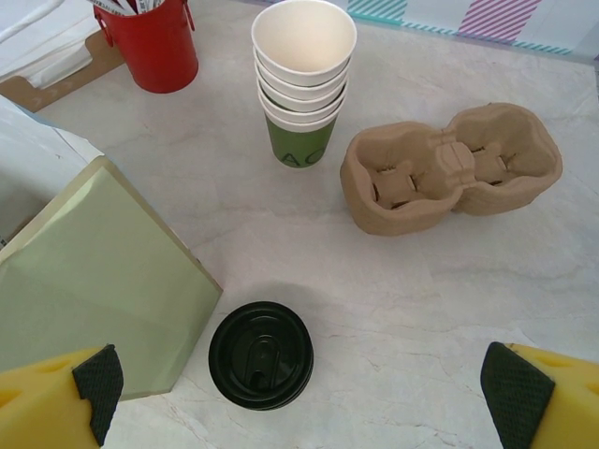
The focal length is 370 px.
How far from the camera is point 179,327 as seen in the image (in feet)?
1.004

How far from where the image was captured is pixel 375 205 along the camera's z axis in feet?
1.115

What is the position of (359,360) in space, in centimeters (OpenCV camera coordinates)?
(6.5, 13.6, 36.9)

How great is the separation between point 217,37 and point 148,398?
0.479 meters

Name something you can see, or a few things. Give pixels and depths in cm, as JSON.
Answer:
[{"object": "pulp cup carrier", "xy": [450, 164], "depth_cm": 35.8}]

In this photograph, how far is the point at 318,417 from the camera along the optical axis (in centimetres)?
34.8

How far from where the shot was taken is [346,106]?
492mm

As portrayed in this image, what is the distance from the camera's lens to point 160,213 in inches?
16.73

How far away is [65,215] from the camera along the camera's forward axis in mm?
139

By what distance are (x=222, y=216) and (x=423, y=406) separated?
28.9cm

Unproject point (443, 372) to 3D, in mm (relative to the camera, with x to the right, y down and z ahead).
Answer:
(149, 148, 367)

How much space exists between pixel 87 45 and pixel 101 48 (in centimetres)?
1.9

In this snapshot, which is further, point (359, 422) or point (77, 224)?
point (359, 422)

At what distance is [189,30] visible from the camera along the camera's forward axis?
45.7 centimetres

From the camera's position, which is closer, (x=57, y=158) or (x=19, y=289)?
(x=19, y=289)

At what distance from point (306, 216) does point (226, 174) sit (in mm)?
111

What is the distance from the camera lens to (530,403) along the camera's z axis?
7.5cm

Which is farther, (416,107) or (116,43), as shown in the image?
(416,107)
